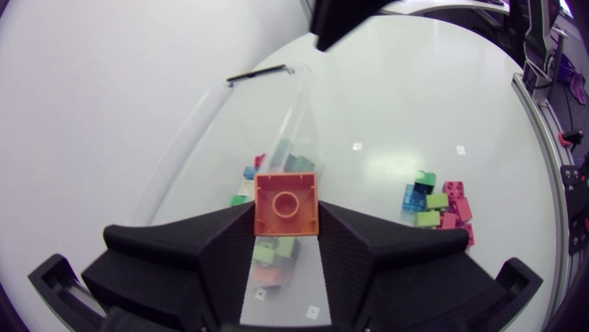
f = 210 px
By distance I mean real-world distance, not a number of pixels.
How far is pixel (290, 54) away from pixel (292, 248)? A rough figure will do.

Around 0.68 m.

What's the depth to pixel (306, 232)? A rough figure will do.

Estimated at 0.10 m.

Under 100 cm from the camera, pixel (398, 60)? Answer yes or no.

Yes

